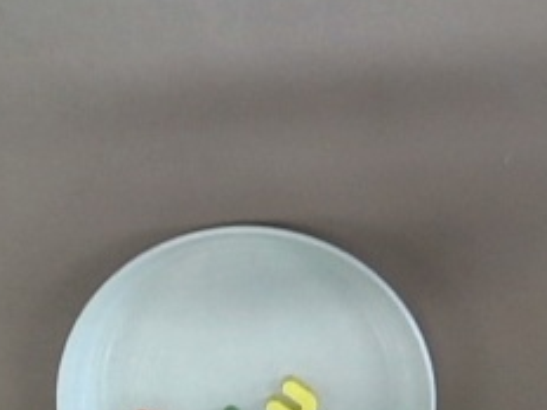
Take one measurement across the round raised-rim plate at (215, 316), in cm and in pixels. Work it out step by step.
Physical span ≈ 19.9 cm
Edge pixels: (57, 401), (435, 401)
Span in the image = 435 − 57 = 378 px
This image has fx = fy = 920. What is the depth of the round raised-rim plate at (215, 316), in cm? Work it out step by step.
Distance from the camera = focal length × physical span / span in the image = 920 × 19.9 / 378 = 48.4 cm
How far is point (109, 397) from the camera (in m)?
0.496
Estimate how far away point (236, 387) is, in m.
0.498
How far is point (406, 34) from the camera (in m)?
0.466
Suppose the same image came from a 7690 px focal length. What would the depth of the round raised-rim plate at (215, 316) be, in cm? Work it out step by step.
Distance from the camera = focal length × physical span / span in the image = 7690 × 19.9 / 378 = 404.8 cm
